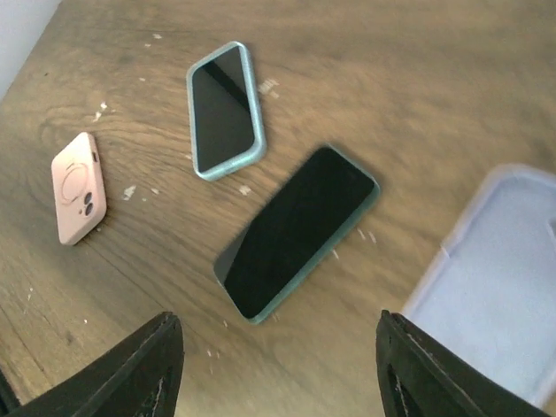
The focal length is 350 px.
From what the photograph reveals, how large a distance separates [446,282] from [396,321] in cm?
15.6

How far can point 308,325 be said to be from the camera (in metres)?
0.253

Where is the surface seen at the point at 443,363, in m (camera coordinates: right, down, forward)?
(0.031, 0.029, 0.064)

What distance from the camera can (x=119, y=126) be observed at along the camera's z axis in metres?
0.450

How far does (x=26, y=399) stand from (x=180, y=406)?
0.701 feet

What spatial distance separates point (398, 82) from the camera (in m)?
0.284

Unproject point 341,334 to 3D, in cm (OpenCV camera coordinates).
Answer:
(4.4, 8.8, 24.1)

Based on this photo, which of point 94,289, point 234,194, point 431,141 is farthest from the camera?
point 94,289

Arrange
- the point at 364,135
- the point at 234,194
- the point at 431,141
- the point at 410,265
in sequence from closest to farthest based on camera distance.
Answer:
the point at 410,265
the point at 431,141
the point at 364,135
the point at 234,194

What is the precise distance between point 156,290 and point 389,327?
11.39 inches

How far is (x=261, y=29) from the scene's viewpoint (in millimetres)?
383

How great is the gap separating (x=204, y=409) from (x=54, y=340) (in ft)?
0.714

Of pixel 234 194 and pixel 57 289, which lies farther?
pixel 57 289

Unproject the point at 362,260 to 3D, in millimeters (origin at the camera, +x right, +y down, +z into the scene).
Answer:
(61, 38, 251)

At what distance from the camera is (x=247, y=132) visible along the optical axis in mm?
325

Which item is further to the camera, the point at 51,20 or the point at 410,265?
the point at 51,20

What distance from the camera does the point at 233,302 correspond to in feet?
0.946

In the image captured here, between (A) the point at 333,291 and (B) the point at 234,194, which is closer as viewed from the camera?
(A) the point at 333,291

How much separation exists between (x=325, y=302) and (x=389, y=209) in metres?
0.083

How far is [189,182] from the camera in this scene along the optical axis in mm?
358

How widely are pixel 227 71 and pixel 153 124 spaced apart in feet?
0.390

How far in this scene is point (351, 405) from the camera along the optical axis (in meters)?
0.224

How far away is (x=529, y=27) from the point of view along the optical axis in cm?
25.0
